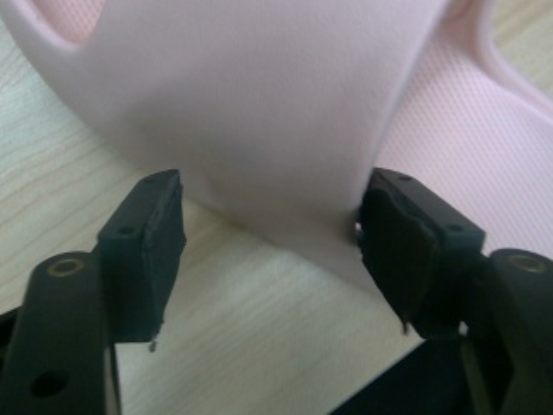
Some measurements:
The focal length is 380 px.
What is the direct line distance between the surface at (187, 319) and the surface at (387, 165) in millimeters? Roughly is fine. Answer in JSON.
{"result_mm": 100}
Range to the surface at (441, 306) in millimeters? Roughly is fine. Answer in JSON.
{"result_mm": 81}
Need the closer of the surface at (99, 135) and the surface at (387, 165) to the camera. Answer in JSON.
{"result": "surface at (99, 135)"}
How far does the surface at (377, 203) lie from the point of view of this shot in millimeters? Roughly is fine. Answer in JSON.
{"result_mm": 101}
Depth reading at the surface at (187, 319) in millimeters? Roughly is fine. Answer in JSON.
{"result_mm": 142}
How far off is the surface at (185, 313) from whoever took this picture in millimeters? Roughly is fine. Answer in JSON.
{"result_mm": 142}
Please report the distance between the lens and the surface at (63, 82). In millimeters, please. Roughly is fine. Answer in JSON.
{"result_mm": 125}
